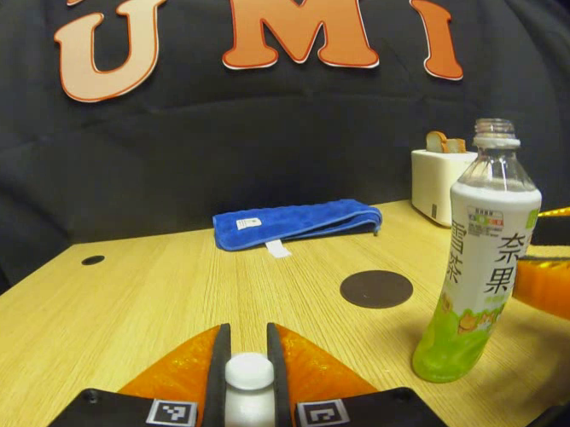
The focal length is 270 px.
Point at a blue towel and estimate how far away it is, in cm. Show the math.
Position in the image: (247, 227)
Opposite edges: (215, 233), (378, 212)
Span in pixels = sqrt((378 - 215)^2 + (233 - 212)^2) = 164 px
Physical span ≈ 36.0 cm
Depth = focal length * physical span / span in pixels = 270 * 36.0 / 164 = 59.3 cm
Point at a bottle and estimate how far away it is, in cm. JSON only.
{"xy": [250, 371], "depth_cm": 10.1}
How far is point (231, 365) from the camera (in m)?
0.106
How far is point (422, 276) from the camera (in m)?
0.322
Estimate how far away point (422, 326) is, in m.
0.225
